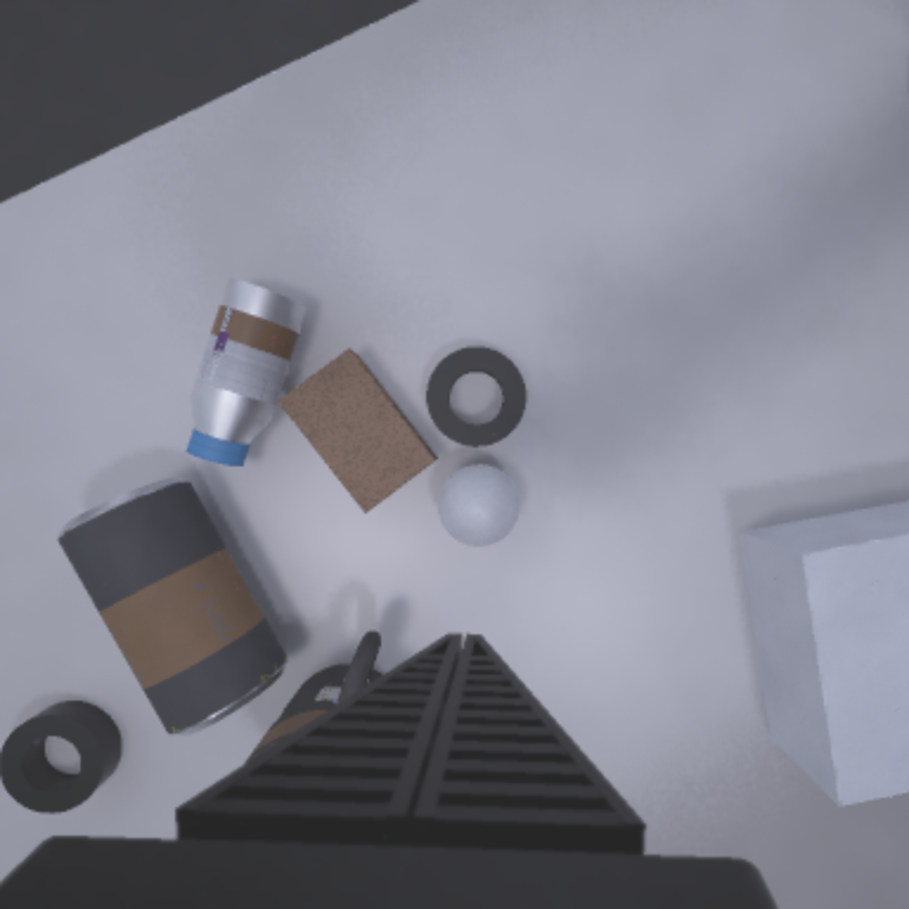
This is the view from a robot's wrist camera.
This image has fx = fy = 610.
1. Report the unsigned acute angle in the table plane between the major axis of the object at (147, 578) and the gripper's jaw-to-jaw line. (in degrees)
61
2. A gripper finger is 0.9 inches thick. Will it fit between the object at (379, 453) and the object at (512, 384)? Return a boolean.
False
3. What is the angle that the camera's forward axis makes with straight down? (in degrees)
2
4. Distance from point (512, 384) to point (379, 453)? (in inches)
3.3
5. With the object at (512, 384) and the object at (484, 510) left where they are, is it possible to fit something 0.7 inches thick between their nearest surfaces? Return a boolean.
False
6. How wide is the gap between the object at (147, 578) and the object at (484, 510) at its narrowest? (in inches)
4.4
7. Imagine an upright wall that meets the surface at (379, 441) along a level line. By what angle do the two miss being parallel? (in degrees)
90
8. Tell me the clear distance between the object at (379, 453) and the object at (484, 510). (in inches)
0.5
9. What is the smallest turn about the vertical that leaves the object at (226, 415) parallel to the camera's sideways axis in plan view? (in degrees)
72
